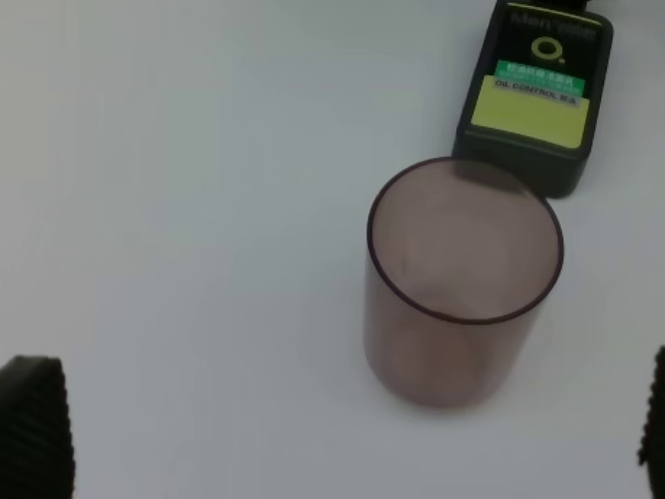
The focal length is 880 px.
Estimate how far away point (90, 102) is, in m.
0.475
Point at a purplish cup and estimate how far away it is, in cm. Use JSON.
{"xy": [459, 298], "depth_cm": 39.0}
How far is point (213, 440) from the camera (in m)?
0.369
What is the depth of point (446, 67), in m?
0.495
